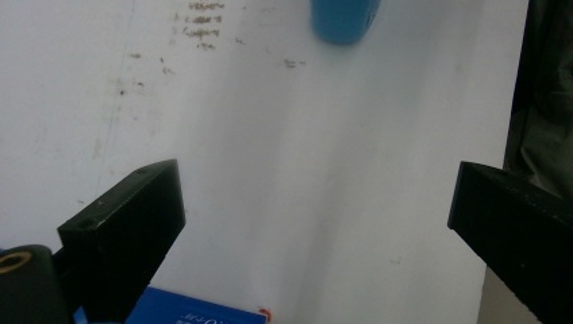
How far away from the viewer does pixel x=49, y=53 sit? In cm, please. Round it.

Estimated at 24 cm.

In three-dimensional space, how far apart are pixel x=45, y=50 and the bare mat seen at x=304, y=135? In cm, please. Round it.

23 cm

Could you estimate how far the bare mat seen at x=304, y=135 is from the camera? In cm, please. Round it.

Close to 22 cm.

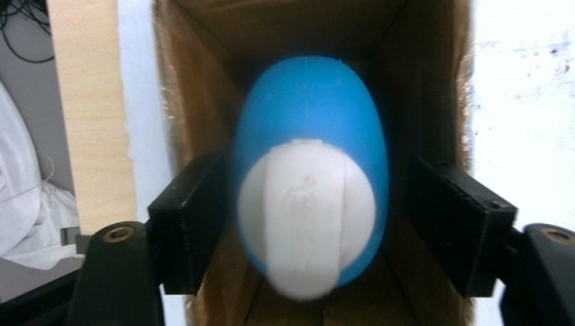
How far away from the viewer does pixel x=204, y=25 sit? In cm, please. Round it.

Estimated at 12 cm.

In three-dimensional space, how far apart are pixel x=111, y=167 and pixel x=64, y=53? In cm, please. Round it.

13 cm

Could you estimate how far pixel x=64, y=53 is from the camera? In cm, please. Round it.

Close to 30 cm.

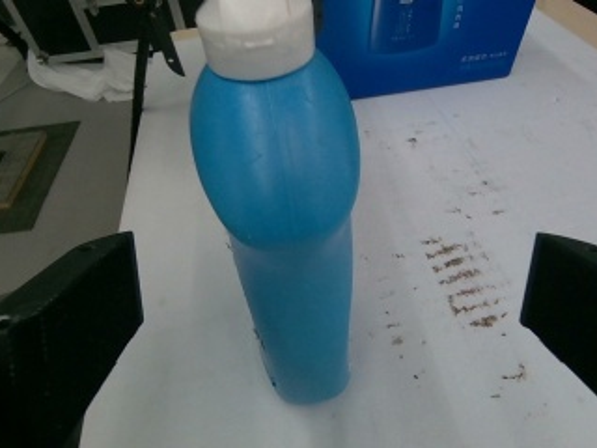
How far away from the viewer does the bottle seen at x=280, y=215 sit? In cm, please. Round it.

Estimated at 11 cm.

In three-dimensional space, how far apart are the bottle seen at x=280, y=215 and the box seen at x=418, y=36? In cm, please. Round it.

34 cm

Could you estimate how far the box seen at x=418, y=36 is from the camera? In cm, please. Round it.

Close to 38 cm.

